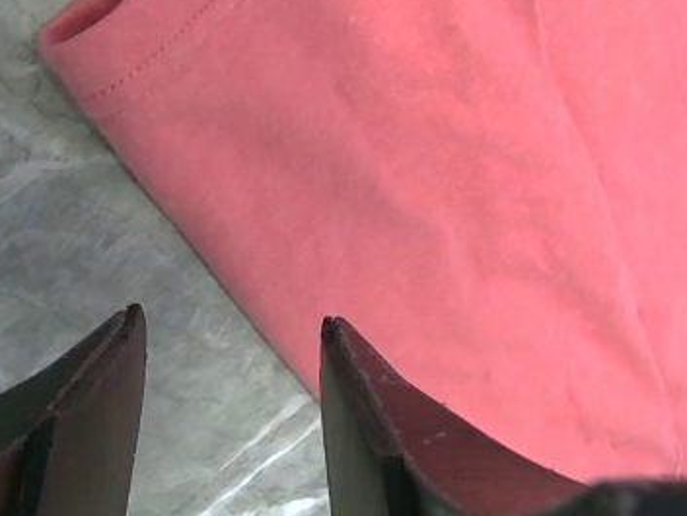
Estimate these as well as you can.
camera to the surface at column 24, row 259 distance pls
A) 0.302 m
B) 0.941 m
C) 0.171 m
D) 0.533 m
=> C
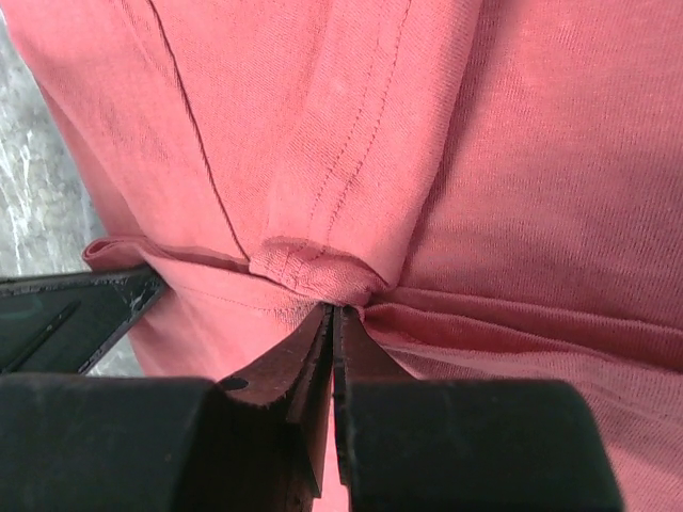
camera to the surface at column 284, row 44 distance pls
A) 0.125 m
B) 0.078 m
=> A
